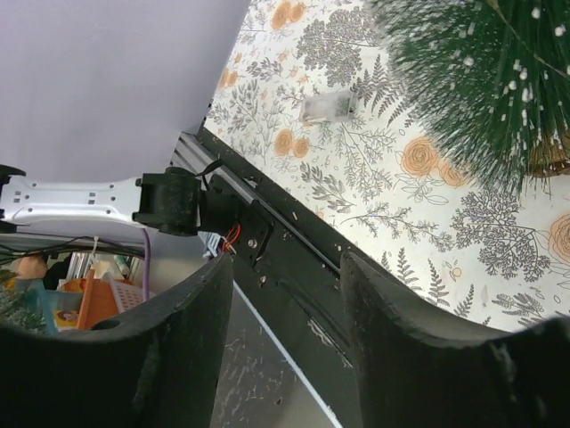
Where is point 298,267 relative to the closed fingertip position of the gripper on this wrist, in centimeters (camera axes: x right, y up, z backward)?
(1.5, -4.4, -29.5)

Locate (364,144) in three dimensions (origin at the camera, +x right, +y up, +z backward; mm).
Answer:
(86, 83, -394)

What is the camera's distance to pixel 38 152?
0.645 metres

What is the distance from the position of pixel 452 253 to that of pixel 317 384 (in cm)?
21.1

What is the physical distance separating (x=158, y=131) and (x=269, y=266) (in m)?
0.443

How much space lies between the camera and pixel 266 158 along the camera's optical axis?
20.70 inches

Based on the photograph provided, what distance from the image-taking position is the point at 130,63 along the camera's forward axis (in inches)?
25.69

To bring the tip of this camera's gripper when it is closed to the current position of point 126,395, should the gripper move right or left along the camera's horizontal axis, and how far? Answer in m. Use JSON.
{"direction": "left", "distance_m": 0.026}

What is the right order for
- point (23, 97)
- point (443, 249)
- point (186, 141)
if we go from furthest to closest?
1. point (186, 141)
2. point (23, 97)
3. point (443, 249)

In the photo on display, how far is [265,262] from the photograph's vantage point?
0.488 m

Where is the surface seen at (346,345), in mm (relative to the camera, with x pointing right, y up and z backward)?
(62, -136, -372)

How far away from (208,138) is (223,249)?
0.256 m

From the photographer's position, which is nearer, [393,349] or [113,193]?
[393,349]

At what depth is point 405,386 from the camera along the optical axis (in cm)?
7.0

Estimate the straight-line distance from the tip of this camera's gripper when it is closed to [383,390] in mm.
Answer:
71

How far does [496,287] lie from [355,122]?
23.1cm

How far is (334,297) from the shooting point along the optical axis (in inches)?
15.58

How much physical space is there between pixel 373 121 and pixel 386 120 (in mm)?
18

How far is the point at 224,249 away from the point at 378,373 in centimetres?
49.8

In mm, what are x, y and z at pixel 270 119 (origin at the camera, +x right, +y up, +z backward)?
(-28, 151, -534)

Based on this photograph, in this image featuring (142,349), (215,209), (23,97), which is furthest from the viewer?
(23,97)

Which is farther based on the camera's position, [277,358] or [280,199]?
[280,199]

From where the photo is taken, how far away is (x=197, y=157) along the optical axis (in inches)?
27.58

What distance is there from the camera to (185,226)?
46.4cm

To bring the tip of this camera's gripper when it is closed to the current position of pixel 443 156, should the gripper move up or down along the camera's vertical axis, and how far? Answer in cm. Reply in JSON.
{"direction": "up", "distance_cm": 7.6}

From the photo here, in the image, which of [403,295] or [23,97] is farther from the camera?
[23,97]

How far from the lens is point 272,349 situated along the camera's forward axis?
0.453 m
